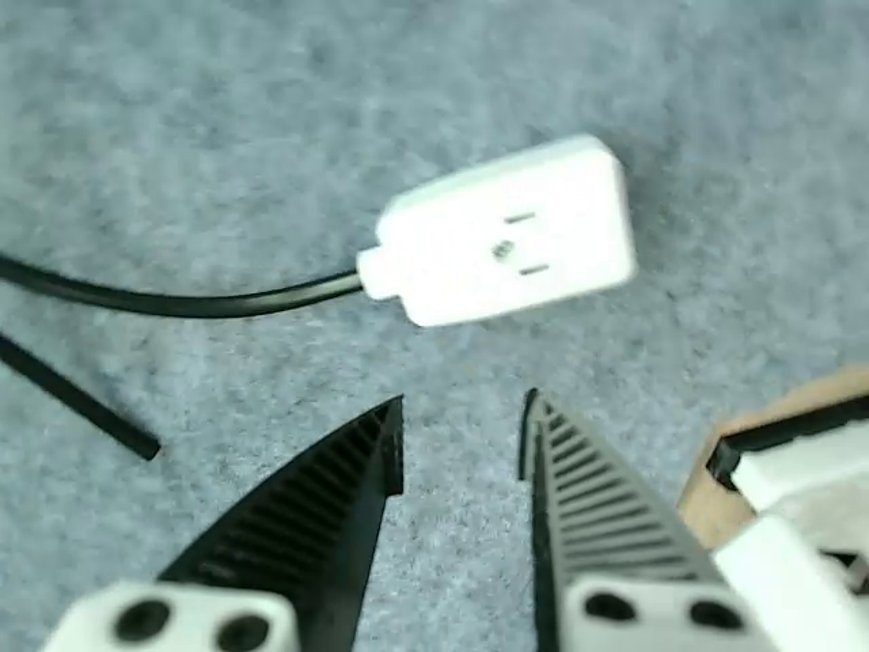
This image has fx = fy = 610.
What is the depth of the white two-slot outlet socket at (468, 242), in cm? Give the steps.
True size ~ 5.9 cm
Opposite edges: (358, 271), (626, 202)
Apparent size = sqrt((626 - 358)**2 + (271 - 202)**2) = 277 px
Depth = focal length * true size / apparent size = 610 * 5.9 / 277 = 13.0 cm
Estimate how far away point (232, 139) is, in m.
0.128
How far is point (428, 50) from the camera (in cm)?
12.2
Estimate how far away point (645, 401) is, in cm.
16.7
